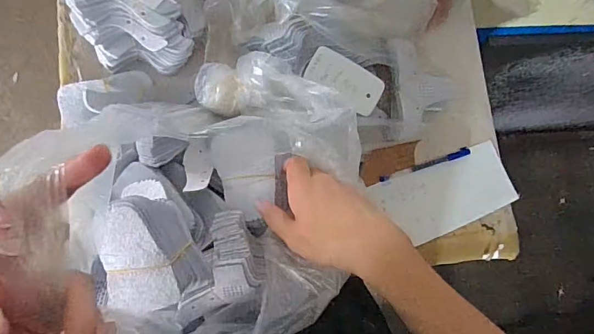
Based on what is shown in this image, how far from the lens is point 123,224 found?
0.37m

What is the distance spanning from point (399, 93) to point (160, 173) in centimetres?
32.6

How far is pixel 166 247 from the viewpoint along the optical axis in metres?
0.38

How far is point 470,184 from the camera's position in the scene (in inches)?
24.32

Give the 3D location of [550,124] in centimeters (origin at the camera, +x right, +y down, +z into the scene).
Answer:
(83.1, -13.7, 137.2)

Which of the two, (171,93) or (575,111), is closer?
(171,93)

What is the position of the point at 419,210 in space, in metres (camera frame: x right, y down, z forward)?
(0.175, 0.062, 0.601)

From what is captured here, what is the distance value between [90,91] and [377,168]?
0.39 m

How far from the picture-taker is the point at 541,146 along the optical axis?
4.772ft

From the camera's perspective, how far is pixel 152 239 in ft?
1.21

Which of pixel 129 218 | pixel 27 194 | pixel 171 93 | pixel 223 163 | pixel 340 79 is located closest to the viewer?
pixel 27 194

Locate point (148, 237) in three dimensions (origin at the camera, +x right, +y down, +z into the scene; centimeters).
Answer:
(-13.0, 6.2, 36.8)

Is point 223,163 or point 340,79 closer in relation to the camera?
point 223,163

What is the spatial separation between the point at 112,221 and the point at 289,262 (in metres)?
0.17

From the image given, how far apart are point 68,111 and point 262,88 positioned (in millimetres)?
260

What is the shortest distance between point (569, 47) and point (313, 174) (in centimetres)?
92.3

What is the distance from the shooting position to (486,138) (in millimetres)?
632

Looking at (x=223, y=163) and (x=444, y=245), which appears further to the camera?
(x=444, y=245)

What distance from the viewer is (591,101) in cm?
126.7

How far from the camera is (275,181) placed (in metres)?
0.46

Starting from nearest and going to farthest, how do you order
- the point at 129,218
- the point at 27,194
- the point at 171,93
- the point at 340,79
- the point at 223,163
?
1. the point at 27,194
2. the point at 129,218
3. the point at 223,163
4. the point at 340,79
5. the point at 171,93

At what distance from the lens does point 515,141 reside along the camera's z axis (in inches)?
58.11

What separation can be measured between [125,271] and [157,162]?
0.12m
